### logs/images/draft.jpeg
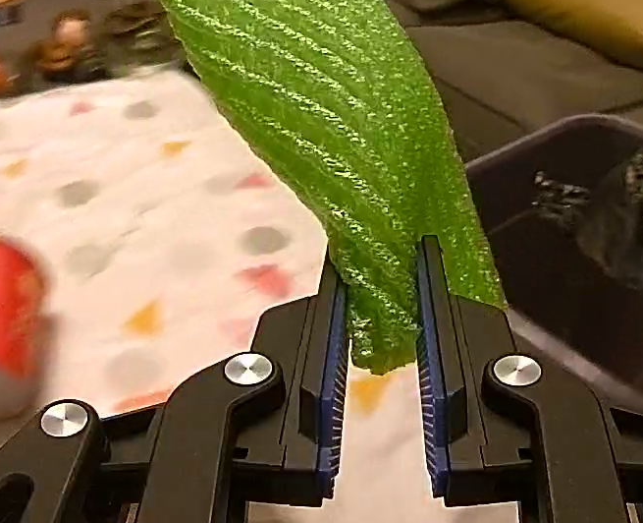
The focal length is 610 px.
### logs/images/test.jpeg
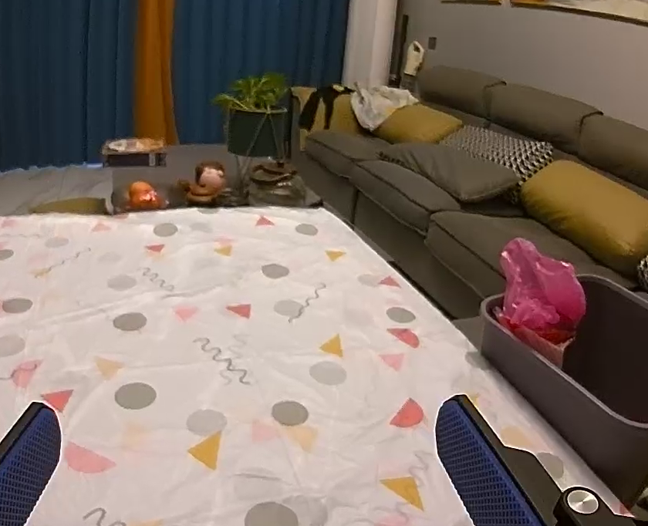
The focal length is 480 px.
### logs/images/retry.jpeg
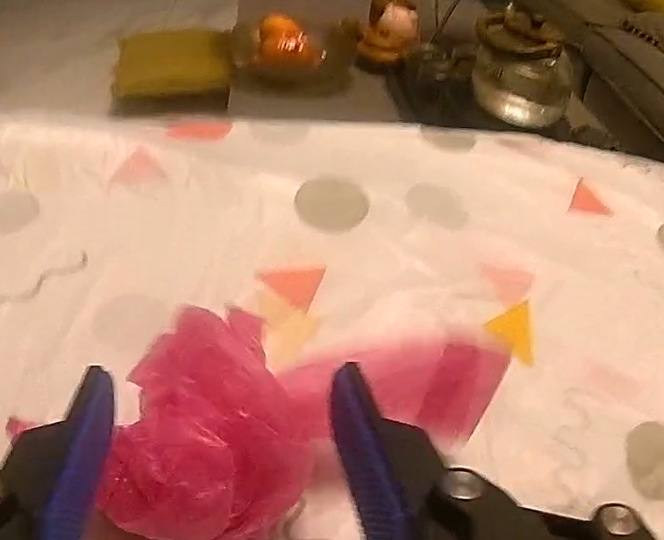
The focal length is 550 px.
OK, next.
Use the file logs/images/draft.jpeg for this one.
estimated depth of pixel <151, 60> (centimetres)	90
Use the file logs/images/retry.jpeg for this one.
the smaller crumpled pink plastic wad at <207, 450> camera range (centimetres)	10
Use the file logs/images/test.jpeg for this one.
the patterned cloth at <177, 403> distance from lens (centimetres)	33
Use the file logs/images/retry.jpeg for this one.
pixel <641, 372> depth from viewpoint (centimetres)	19
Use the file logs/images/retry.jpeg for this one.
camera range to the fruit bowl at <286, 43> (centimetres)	82
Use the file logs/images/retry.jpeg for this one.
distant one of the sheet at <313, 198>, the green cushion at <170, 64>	green cushion
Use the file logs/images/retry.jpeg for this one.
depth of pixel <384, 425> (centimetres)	10
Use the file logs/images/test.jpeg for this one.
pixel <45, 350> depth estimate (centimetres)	35
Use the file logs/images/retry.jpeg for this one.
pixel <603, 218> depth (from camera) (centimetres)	26
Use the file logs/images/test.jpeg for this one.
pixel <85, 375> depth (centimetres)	33
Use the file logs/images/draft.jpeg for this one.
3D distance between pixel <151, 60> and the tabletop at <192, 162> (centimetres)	52
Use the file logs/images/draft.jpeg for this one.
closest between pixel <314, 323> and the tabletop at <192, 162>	pixel <314, 323>
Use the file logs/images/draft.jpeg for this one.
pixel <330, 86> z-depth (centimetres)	11
